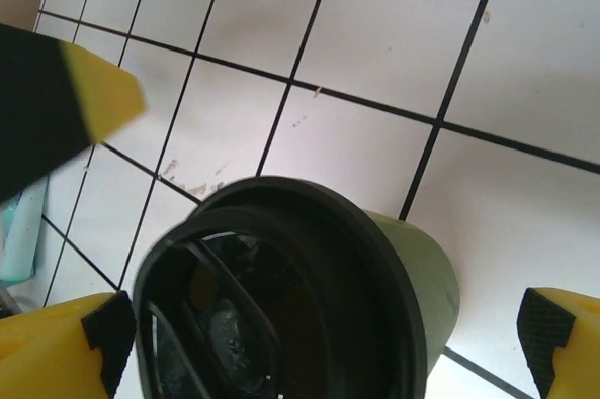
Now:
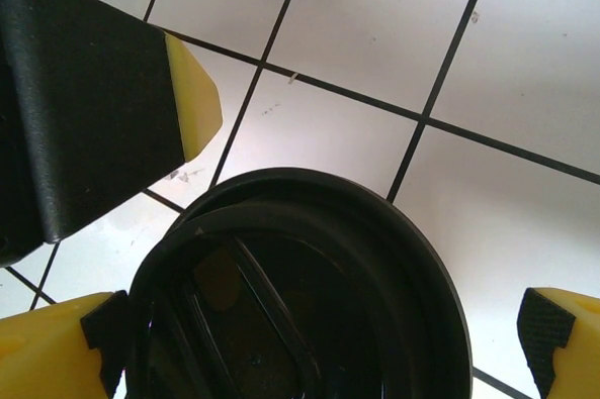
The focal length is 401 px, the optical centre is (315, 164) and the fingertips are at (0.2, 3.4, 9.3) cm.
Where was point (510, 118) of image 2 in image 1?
[524, 116]
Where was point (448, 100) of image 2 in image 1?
[461, 102]
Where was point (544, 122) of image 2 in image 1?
[560, 118]
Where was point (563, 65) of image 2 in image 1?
[580, 56]
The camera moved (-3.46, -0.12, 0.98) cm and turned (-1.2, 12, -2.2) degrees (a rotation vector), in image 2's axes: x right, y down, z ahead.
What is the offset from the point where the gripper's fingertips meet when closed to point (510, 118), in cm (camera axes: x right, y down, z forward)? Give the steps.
Match in image 1: (524, 116)
Lens distortion: small
Without the rotation = (524, 116) rotated by (1.2, -12, 2.2) degrees = (428, 118)
Shift in x = 428 - 510 = -82 px
Pixels from centre = 428 - 315 = 113 px
Depth = (focal length × move right - pixels from centre × move ahead) / shift = (401 × (-3.46) - 113 × 0.98) / (-82) = (-1387.46 - 110.74) / (-82) = -1498.2 / (-82) = 18.3 cm
Right of the camera = (x - centre x) × depth / focal length = (510 - 315) × 18.3 / 401 = 8.9 cm
Down from the camera = (y - centre y) × depth / focal length = (118 - 164) × 18.3 / 401 = -2.1 cm
Offset = (right, down, depth) - fingertips = (8.9, -2.1, 18.3) - (0.2, 3.4, 9.3) = (8.7, -5.5, 9.0) cm
Between the fingers? no
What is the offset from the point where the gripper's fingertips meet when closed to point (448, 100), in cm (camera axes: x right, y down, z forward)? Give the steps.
Match in image 1: (461, 102)
Lens distortion: small
Without the rotation = (461, 102) rotated by (1.2, -12, 2.2) degrees = (374, 101)
Shift in x = 374 - 448 = -74 px
Pixels from centre = 374 - 315 = 59 px
Depth = (focal length × move right - pixels from centre × move ahead) / shift = (401 × (-3.46) - 59 × 0.98) / (-74) = (-1387.46 - 57.82) / (-74) = -1445.28 / (-74) = 19.5 cm
Right of the camera = (x - centre x) × depth / focal length = (448 - 315) × 19.5 / 401 = 6.5 cm
Down from the camera = (y - centre y) × depth / focal length = (100 - 164) × 19.5 / 401 = -3.1 cm
Offset = (right, down, depth) - fingertips = (6.5, -3.1, 19.5) - (0.2, 3.4, 9.3) = (6.3, -6.5, 10.2) cm
Between the fingers? no
